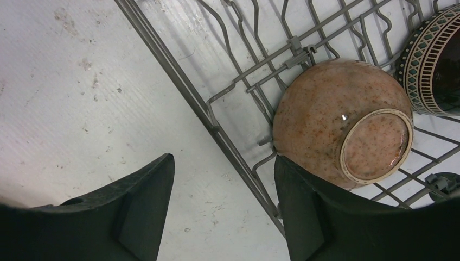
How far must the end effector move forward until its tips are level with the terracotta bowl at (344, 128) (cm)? 3.5 cm
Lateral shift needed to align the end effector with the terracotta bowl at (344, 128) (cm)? 9.2 cm to the right
